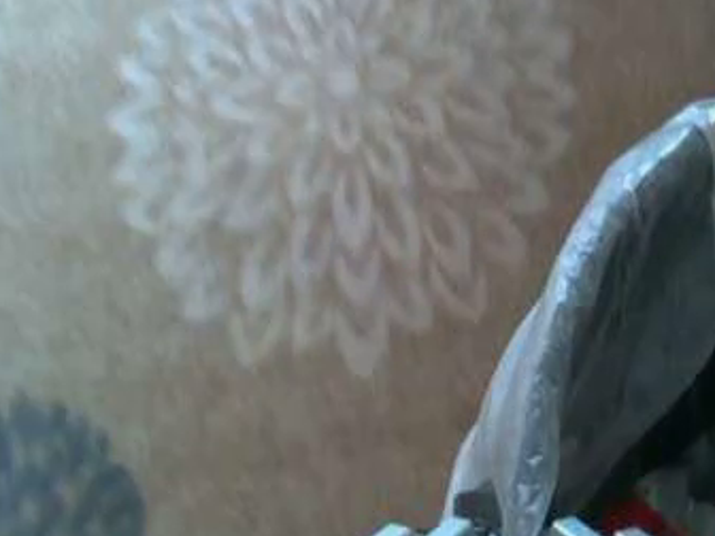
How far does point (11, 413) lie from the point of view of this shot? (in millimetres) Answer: Approximately 679 millimetres.
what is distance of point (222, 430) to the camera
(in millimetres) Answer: I'd estimate 639 millimetres.
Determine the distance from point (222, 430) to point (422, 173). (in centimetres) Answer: Approximately 25.3 centimetres.
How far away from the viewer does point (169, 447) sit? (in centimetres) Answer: Estimated at 64.2 centimetres.
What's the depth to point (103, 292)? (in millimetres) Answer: Looks like 699 millimetres.
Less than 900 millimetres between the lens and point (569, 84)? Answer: Yes.
